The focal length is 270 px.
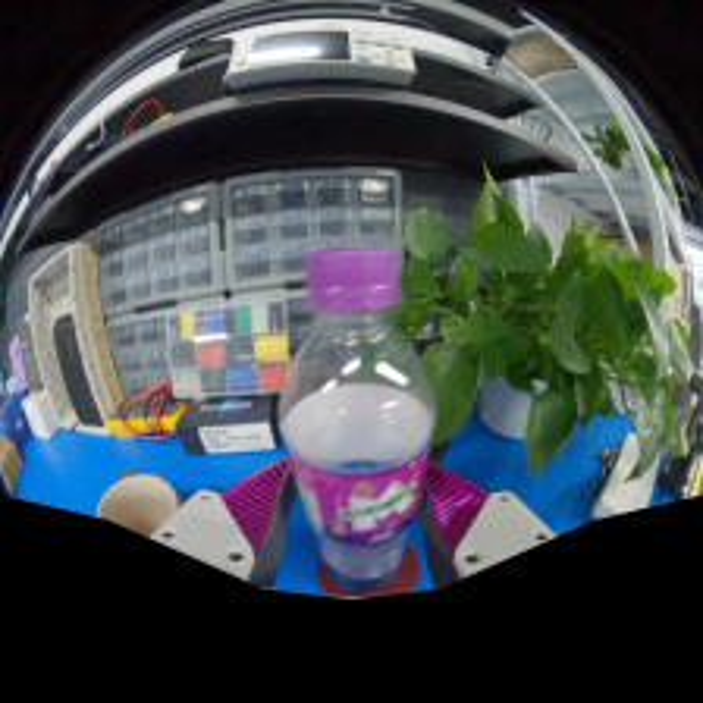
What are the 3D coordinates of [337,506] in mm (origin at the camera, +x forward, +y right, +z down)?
(99, -6, 64)

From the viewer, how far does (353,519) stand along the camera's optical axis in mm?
100

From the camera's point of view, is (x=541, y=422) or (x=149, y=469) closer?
(x=541, y=422)

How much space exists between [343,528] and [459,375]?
0.140 meters

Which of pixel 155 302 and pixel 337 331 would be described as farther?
pixel 155 302

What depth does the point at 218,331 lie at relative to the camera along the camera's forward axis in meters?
0.357

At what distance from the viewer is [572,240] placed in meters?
0.213

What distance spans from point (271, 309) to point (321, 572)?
0.324 meters

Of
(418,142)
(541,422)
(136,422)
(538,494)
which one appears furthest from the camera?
(418,142)

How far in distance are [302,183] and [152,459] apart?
46.8cm

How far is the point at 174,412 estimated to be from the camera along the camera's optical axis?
1.157 ft

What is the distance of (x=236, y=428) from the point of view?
1.047ft

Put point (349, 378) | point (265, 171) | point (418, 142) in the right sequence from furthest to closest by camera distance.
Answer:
1. point (265, 171)
2. point (418, 142)
3. point (349, 378)

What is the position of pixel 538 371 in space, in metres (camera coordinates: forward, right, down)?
(0.254, 0.207, 0.024)

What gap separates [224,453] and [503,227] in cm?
42.3

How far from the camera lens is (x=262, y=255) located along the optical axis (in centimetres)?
37.7

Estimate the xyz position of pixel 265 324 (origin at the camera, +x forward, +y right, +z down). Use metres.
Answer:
(0.366, -0.120, -0.036)

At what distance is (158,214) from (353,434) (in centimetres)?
45.7

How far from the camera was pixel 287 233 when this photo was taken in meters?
0.374

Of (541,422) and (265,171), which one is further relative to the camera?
(265,171)

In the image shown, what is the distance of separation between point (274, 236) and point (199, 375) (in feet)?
0.760

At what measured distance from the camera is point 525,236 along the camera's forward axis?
0.185 m

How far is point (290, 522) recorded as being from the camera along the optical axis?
232mm
